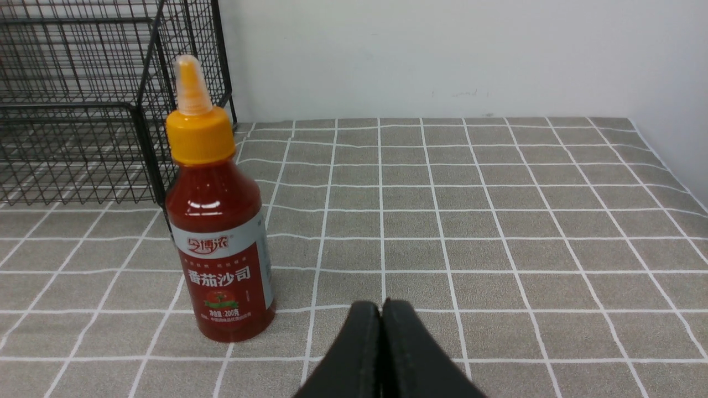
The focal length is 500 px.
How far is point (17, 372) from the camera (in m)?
0.304
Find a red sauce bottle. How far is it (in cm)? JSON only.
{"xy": [217, 220], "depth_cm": 27.3}
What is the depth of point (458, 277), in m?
0.375
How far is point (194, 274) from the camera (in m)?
0.294
